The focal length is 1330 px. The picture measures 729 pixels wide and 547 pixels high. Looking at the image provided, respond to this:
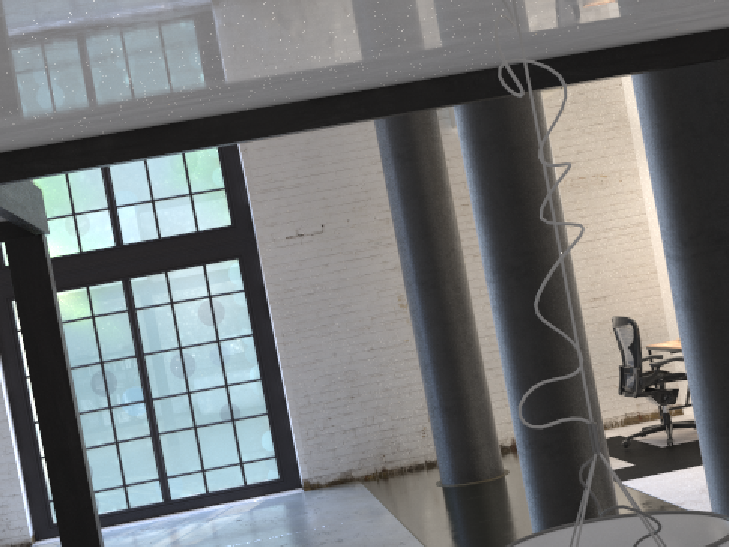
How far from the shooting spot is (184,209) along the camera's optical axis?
12.3 m

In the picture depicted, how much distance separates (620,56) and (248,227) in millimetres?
8638

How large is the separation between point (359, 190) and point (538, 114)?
4481mm

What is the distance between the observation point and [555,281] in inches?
306

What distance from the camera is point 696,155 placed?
4.74m

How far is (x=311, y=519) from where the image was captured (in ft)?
34.4

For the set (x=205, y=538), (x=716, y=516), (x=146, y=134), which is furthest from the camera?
(x=205, y=538)

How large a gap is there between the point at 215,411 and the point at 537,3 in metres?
9.66

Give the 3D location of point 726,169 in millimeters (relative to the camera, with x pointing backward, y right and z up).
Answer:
(-4706, 1265, 364)

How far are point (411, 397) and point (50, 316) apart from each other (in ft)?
23.0

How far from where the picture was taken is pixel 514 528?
8.70m

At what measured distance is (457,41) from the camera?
3278 millimetres

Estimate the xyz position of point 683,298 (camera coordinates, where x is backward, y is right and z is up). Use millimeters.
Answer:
(-4880, 1157, -91)

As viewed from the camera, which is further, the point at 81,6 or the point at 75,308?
the point at 75,308

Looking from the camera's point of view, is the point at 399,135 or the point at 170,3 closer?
the point at 170,3

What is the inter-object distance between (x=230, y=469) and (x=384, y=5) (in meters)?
9.98

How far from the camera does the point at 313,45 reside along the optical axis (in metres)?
2.97

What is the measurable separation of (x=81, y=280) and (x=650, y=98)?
8.14 metres

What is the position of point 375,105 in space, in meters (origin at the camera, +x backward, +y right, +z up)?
(-3.79, 0.03, 0.47)

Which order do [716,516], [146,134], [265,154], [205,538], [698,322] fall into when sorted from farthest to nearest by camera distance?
[265,154], [205,538], [698,322], [146,134], [716,516]

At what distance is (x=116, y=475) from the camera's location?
12.2 metres

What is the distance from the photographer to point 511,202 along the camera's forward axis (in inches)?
306

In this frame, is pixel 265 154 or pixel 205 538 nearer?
pixel 205 538
